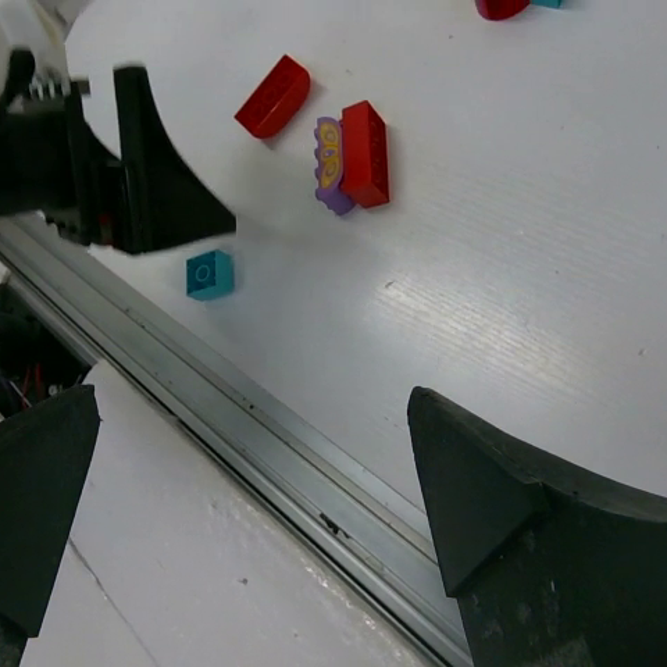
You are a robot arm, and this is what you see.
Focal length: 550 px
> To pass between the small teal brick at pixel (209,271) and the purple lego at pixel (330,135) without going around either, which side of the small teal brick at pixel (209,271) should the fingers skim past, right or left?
Right
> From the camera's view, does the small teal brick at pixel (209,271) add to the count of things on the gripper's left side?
Yes
